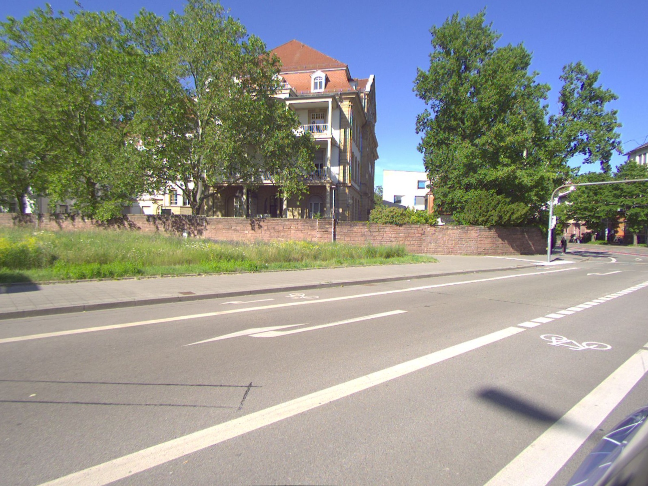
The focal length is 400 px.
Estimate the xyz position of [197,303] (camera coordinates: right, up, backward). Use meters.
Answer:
(-2.80, -1.29, -8.75)

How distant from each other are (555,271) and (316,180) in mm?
24300

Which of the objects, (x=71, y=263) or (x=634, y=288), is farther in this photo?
(x=634, y=288)

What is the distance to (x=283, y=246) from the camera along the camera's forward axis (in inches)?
726

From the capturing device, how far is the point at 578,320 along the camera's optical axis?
8.00 m

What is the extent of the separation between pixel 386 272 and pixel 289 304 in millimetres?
7581

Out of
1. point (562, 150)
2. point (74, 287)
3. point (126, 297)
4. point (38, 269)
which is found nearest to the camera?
point (126, 297)

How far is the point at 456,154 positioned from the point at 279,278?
3244 centimetres

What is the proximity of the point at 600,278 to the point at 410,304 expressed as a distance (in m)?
11.6

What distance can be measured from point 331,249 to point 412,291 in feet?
27.1

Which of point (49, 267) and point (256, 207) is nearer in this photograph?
point (49, 267)

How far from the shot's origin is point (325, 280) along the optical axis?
1278 centimetres

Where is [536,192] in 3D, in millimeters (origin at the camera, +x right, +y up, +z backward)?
(16497, 3760, -32676)

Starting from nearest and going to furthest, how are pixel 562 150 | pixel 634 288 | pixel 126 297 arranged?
pixel 126 297, pixel 634 288, pixel 562 150

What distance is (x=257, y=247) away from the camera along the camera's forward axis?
58.5ft

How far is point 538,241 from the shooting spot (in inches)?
1472

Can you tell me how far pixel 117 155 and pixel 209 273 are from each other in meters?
22.4

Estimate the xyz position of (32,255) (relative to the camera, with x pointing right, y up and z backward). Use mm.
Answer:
(-8404, -347, -10998)

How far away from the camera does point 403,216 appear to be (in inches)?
1211

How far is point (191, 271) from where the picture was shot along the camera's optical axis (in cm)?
1252

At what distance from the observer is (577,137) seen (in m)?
32.4

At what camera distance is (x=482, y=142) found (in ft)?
109

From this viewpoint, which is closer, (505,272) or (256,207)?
(505,272)
